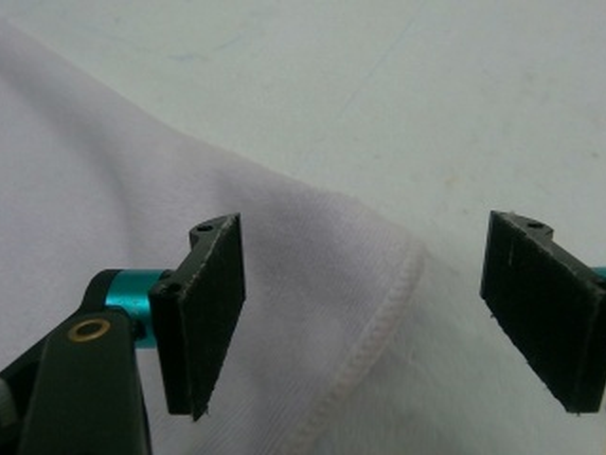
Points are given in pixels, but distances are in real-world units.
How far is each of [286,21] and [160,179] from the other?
0.354 feet

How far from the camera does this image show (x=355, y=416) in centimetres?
11.5

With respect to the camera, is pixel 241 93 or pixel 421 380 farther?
pixel 241 93

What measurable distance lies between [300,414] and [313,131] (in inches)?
4.20

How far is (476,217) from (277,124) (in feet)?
0.290

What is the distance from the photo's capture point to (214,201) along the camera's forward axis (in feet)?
0.484

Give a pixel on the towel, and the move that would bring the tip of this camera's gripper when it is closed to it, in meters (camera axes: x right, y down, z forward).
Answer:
(42, 207), offset (-0.118, -0.014, 0.057)

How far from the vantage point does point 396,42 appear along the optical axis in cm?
19.1

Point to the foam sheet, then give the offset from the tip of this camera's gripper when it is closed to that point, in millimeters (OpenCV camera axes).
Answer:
[489, 105], offset (62, -56, 53)

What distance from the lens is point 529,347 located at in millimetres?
81

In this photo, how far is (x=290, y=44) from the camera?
0.200m

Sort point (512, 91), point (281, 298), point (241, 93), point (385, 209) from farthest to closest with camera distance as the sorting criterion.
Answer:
1. point (241, 93)
2. point (512, 91)
3. point (385, 209)
4. point (281, 298)

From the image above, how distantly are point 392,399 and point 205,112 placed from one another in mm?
139

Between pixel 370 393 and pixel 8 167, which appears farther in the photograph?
pixel 8 167

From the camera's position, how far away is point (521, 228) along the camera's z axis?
0.085 m

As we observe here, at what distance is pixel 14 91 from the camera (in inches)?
8.26

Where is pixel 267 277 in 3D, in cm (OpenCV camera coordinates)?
(-1.0, 1.5, 12.0)

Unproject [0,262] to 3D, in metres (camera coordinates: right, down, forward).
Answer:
(-0.113, 0.013, 0.159)

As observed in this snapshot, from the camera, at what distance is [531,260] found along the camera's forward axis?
0.262ft
